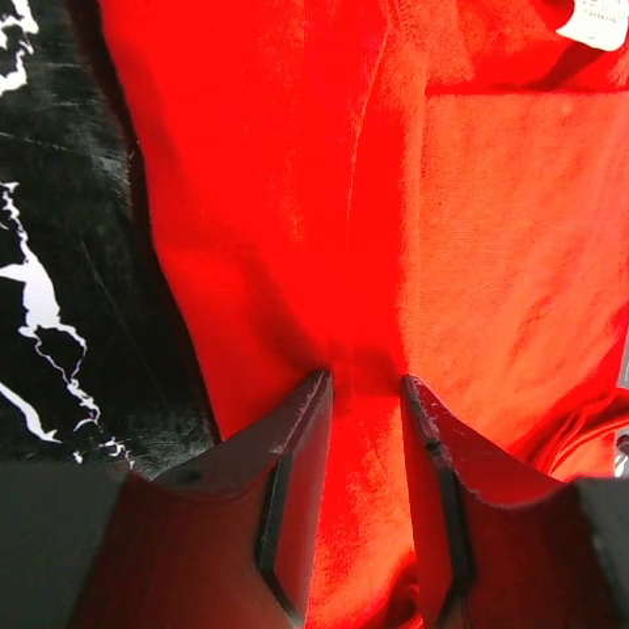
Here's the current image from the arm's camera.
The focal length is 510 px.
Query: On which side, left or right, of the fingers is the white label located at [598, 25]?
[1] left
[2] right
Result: [2]
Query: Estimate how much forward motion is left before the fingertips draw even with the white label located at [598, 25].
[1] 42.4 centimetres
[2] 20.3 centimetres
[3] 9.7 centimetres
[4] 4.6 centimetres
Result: [3]
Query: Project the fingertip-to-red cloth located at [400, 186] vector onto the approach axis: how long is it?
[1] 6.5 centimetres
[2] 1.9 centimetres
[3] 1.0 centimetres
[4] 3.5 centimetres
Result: [4]
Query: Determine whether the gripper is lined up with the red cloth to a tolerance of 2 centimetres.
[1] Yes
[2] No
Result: [2]
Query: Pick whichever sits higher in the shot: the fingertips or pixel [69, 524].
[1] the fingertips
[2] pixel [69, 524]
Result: [1]
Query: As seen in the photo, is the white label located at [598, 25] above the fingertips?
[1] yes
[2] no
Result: [1]
